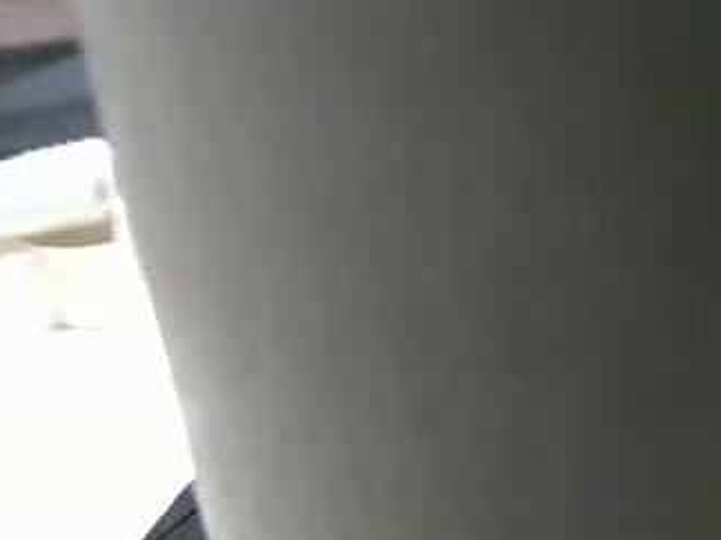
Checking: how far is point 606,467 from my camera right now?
48 millimeters.
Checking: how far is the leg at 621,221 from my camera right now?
43 millimeters.
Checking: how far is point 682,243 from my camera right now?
43 millimeters.
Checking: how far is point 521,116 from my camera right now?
42 millimeters.
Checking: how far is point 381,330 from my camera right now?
48 millimeters.
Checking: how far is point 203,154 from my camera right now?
49 millimeters.
